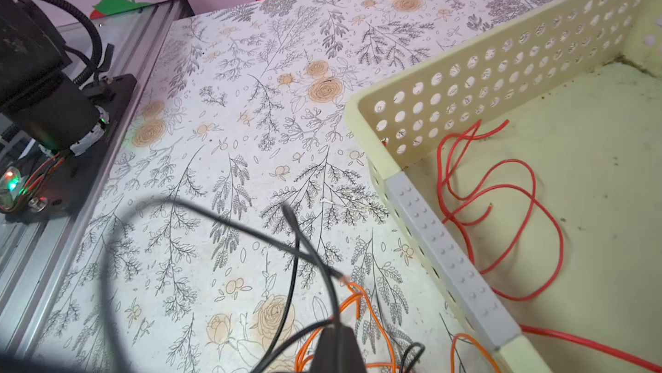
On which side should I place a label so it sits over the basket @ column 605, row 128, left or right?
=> right
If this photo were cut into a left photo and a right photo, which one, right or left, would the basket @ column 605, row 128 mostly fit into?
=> right
